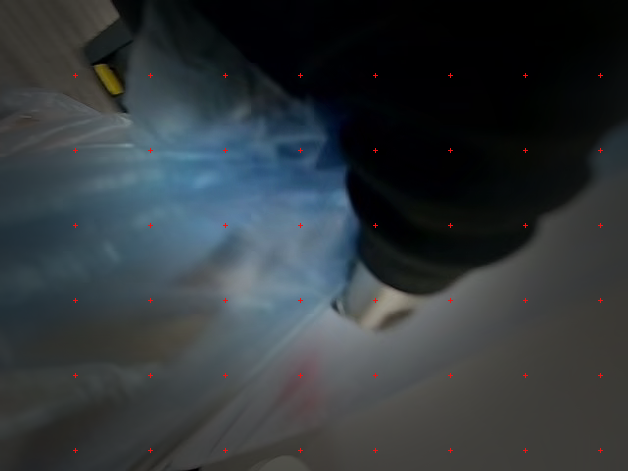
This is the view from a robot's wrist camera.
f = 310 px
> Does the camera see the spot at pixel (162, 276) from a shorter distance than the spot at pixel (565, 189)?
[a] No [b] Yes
[a] No
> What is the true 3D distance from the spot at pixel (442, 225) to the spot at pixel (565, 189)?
26 mm
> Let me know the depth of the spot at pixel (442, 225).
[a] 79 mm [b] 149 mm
[a] 79 mm
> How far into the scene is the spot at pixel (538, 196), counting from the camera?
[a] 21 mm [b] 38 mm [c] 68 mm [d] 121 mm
[c] 68 mm
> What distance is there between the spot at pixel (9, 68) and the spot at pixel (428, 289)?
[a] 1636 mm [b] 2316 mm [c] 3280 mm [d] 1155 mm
[d] 1155 mm
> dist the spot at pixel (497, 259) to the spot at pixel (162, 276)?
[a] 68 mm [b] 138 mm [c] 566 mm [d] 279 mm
[b] 138 mm
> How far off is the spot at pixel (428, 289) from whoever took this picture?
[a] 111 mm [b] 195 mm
[a] 111 mm
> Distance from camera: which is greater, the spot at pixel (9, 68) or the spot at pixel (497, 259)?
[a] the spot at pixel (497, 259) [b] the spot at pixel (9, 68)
[b] the spot at pixel (9, 68)
